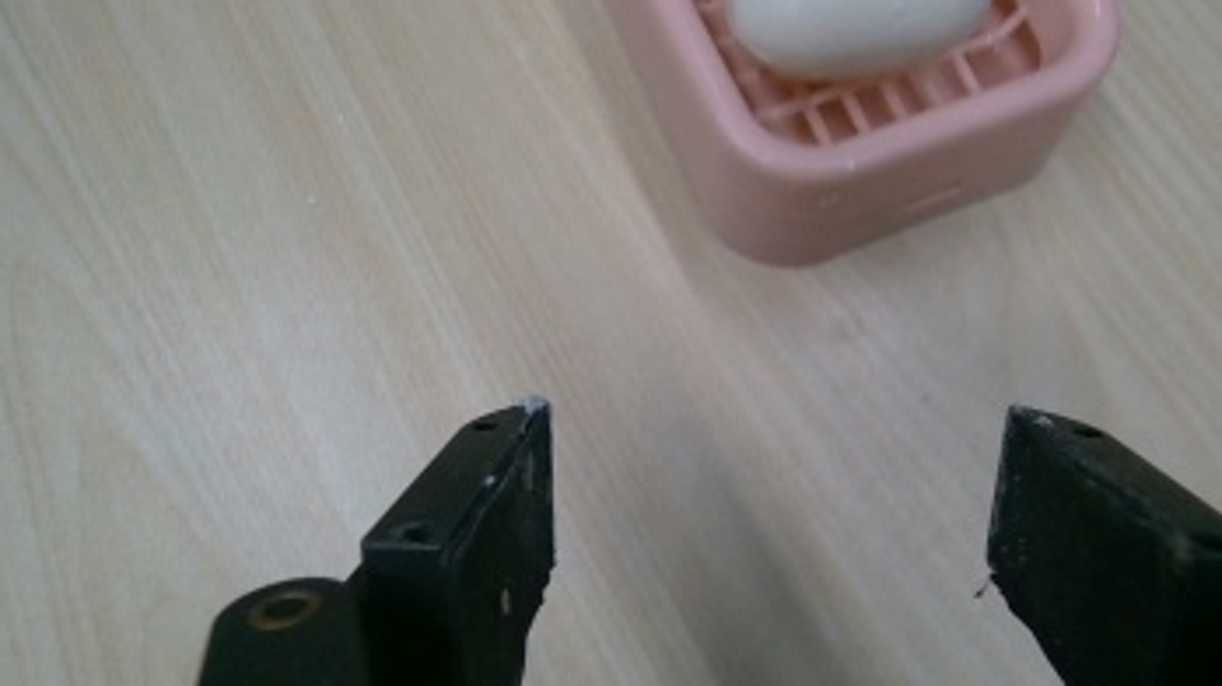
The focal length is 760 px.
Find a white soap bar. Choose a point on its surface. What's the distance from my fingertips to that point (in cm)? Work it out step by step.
Where the fingertips would meet: pixel (758, 457), depth ~ 11.2 cm
White soap bar: pixel (828, 26), depth ~ 13.3 cm
Ahead = object depth - fingertip depth = 13.3 - 11.2 = 2.1 cm
Right of the fingertips ~ 1.4 cm
Down from the fingertips ~ -7.4 cm
Distance = sqrt(ahead**2 + right**2 + down**2) = sqrt(2.1**2 + 1.4**2 + (-7.4)**2) = 7.8 cm
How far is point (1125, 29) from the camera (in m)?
0.18
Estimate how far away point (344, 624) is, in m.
0.06
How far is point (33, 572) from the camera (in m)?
0.15
